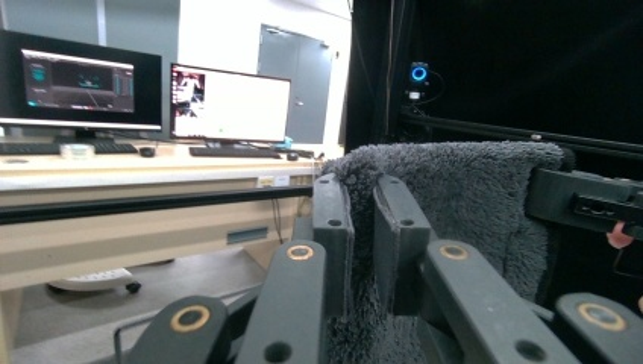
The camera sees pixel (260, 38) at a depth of 433 cm.
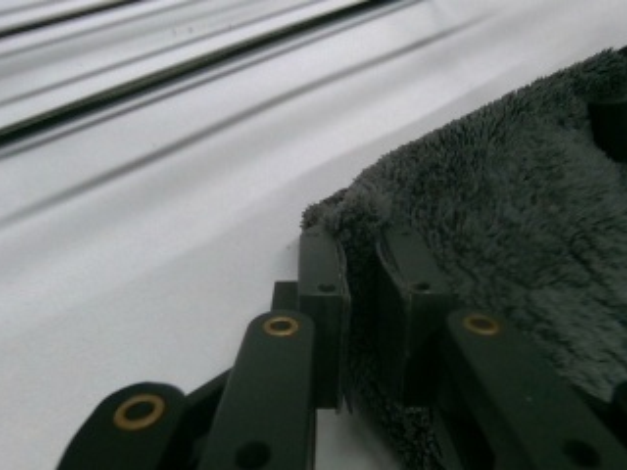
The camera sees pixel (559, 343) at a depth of 10 cm.
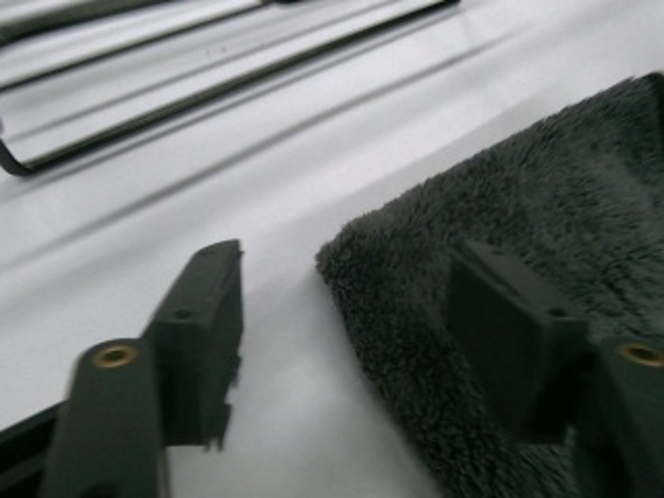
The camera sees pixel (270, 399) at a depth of 12 cm.
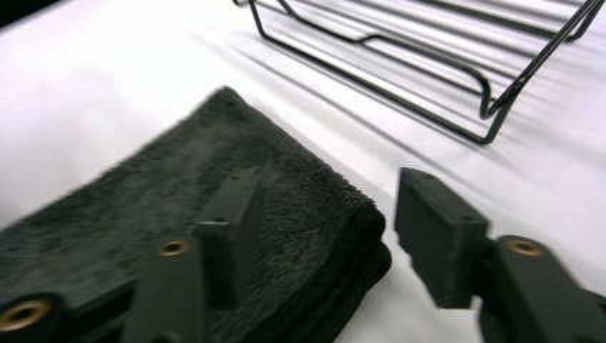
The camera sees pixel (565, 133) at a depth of 16 cm.
